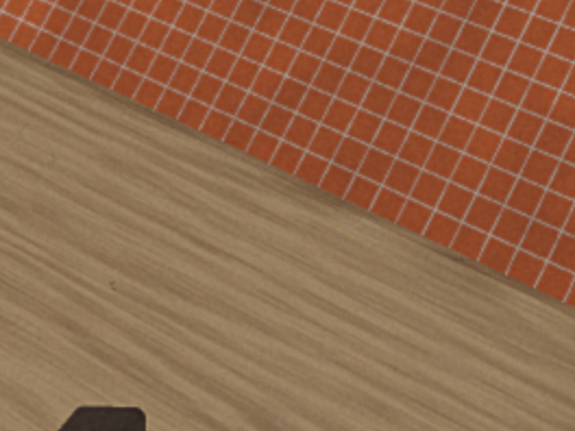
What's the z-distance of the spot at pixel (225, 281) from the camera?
Roughly 10.3 in.

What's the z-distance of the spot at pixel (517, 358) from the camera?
Roughly 9.1 in.

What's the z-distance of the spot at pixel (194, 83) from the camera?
Roughly 39.7 in.

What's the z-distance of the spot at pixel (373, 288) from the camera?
Roughly 9.7 in.

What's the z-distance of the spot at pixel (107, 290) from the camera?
Roughly 10.7 in.

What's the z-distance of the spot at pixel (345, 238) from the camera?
Roughly 9.9 in.

